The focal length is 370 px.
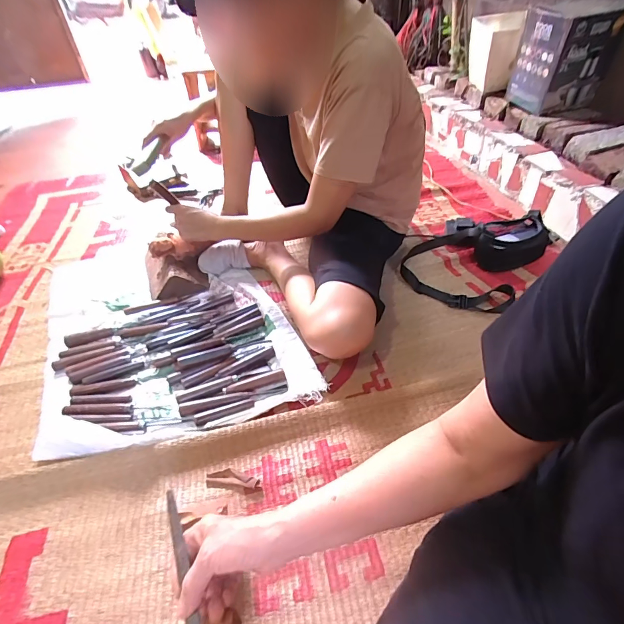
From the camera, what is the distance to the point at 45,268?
0.958 m

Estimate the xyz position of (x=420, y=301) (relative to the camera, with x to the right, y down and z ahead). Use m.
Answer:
(0.242, -0.024, 0.825)

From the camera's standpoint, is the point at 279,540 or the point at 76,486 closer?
the point at 279,540

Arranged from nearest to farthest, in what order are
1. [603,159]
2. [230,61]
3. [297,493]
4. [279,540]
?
1. [279,540]
2. [297,493]
3. [230,61]
4. [603,159]

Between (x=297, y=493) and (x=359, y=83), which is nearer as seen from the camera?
(x=297, y=493)

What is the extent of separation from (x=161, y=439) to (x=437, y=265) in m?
0.704

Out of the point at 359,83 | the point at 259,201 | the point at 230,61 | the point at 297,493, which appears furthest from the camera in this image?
the point at 259,201

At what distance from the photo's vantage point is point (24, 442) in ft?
2.023

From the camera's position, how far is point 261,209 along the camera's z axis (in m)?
1.201

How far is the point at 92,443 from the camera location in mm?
570

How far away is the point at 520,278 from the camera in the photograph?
84.4 cm

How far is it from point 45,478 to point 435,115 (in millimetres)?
1562

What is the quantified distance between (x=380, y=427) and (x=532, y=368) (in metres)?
0.392

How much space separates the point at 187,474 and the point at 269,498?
0.135 meters

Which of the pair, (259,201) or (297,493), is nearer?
(297,493)

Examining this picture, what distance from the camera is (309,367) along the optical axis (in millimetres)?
702

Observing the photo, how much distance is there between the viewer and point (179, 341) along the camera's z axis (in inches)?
29.71

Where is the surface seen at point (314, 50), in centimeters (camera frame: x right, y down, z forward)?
(0.6, -50.4, 71.5)

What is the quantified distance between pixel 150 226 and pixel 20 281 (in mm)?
345

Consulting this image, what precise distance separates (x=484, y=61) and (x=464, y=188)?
1.896 feet

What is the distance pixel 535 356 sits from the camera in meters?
0.239

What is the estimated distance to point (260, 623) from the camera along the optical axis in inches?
17.40

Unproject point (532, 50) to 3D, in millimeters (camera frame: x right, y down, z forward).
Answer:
(619, -735, 1040)
